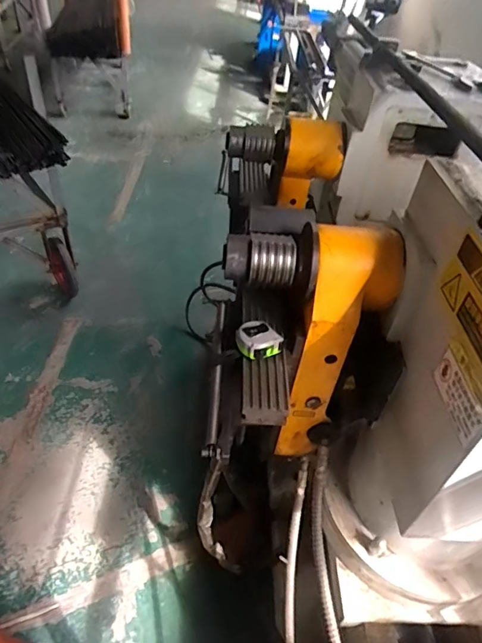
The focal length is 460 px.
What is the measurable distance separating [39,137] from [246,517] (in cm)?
141.1

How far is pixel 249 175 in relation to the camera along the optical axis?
111.2 cm

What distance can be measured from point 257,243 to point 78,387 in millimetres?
1424

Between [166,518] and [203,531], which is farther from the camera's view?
[166,518]

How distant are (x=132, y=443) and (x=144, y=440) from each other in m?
0.045

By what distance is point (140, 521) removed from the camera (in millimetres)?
1518

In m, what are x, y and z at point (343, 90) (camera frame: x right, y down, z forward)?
(0.238, -0.539, 1.063)

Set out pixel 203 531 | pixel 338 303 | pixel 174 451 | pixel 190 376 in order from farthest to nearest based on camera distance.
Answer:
pixel 190 376 > pixel 174 451 > pixel 203 531 > pixel 338 303

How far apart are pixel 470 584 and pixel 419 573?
0.304 feet

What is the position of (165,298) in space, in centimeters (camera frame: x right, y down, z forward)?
(-37.0, -11.3, 224.4)

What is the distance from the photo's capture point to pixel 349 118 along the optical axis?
1037mm

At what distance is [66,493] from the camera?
61.06 inches

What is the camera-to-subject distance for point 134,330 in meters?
2.104

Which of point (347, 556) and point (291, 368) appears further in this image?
point (347, 556)

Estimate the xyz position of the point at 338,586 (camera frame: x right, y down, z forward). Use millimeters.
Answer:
(189, 515, 888)

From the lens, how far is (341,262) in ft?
2.132

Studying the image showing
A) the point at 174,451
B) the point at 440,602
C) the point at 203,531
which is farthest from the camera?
the point at 174,451

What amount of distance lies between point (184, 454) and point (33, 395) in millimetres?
656

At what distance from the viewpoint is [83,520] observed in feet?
4.932

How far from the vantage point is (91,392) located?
6.032 feet

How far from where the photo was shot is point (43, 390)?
72.22 inches

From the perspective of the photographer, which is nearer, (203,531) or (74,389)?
(203,531)

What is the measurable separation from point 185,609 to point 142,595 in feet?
0.445
